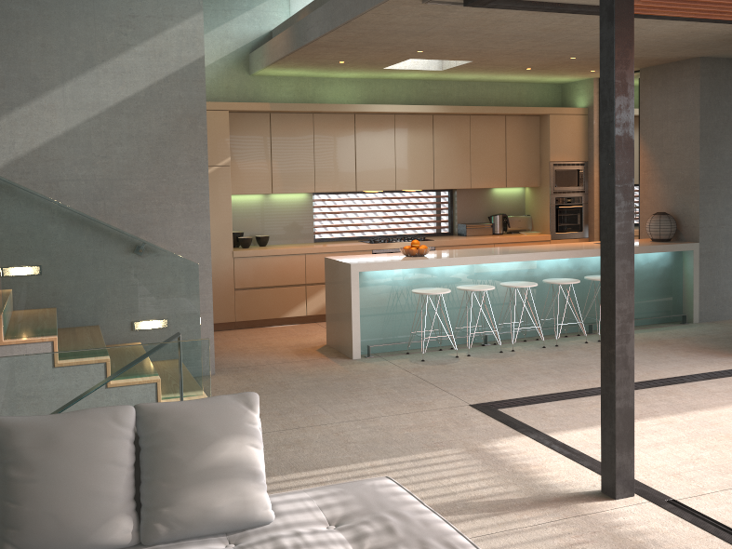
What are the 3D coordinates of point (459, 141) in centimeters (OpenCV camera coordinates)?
(119, -170, 1041)

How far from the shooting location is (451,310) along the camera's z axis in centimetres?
825

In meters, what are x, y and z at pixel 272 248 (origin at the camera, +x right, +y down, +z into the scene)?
(-1.07, -0.30, 9.50)

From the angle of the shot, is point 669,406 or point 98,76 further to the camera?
point 98,76

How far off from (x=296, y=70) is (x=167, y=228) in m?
3.19

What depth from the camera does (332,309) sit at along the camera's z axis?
27.0ft

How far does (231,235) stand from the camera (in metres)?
9.28

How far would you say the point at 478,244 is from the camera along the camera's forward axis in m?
10.4

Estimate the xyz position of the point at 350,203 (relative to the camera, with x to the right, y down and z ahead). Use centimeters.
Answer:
(-20, -92, 1055)

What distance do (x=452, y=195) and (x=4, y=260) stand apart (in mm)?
6718

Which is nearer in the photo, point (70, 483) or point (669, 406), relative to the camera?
point (70, 483)

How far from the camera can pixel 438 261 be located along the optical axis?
7964mm

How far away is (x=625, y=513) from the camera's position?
4139 mm

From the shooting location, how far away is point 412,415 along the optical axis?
19.4 ft

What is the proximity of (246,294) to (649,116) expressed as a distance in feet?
17.1

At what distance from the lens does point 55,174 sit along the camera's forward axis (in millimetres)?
6672

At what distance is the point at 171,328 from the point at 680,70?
6.52 metres

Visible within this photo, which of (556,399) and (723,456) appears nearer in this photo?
(723,456)

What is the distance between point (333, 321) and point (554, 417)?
2.96m

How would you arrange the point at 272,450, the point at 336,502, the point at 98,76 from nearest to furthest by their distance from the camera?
the point at 336,502 < the point at 272,450 < the point at 98,76

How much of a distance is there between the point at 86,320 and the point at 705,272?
22.0 ft

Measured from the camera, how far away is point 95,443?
297 centimetres

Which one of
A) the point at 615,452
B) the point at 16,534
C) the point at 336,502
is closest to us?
the point at 16,534
